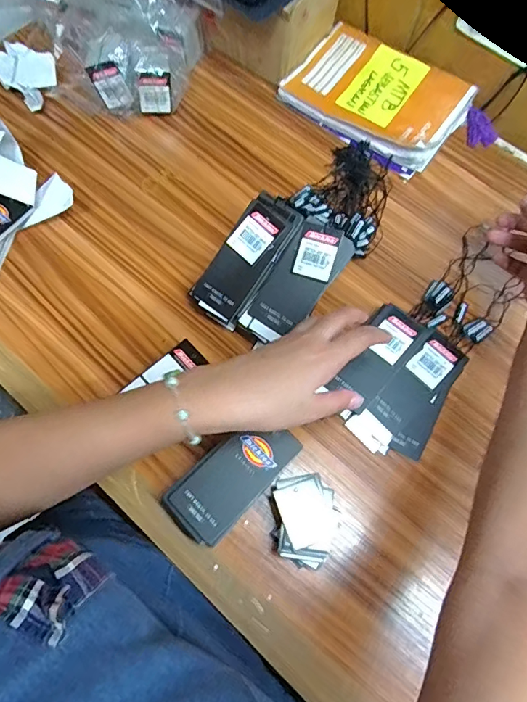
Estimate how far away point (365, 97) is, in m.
0.549
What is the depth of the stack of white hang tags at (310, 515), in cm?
38.3
